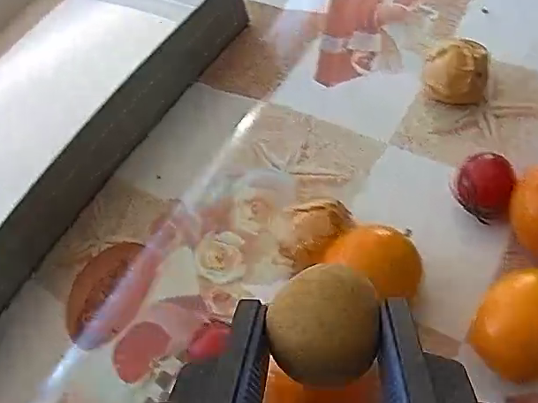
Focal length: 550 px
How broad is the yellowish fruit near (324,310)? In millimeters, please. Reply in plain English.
The breadth of the yellowish fruit near (324,310) is about 23 millimeters.
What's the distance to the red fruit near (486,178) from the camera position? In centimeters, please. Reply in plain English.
The red fruit near (486,178) is at a depth of 19.2 centimeters.
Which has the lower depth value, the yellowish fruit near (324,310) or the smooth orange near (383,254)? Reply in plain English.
Comparing the yellowish fruit near (324,310) with the smooth orange near (383,254), the nearer to the camera is the yellowish fruit.
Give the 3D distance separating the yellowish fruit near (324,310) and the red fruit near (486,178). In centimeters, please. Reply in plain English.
The distance separating the yellowish fruit near (324,310) and the red fruit near (486,178) is roughly 10.4 centimeters.
